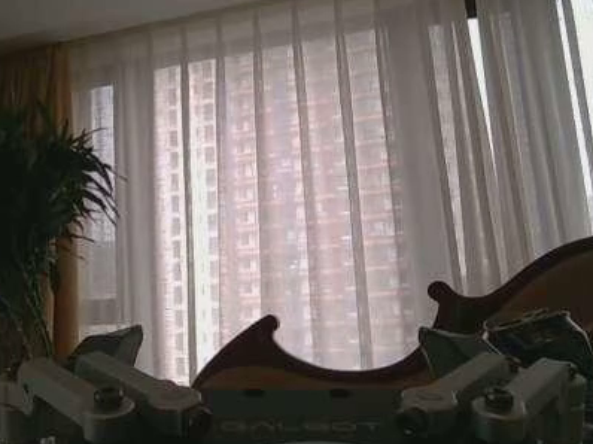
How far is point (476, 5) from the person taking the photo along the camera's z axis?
2.477 metres

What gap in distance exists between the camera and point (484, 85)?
240.6cm

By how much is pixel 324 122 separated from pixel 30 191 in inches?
48.25

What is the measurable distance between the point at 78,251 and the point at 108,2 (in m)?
1.146

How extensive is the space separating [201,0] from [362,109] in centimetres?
82.7

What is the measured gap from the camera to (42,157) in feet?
6.362

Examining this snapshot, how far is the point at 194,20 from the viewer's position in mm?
2728

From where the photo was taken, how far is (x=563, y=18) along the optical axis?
7.772 feet

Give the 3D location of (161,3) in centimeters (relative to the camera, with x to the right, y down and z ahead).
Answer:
(-57.6, -93.4, 242.7)

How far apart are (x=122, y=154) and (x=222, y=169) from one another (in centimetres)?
53.2

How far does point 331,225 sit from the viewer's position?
2.452 m

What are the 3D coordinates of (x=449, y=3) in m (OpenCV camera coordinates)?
(0.640, -0.921, 2.472)

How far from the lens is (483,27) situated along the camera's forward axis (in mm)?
2441

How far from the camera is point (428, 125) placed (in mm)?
2421

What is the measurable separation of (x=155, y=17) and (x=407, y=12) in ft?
3.611

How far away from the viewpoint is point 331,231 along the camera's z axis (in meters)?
2.448

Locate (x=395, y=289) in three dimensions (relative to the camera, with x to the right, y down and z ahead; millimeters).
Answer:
(389, 267, 2359)

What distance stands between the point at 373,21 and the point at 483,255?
1.094 metres
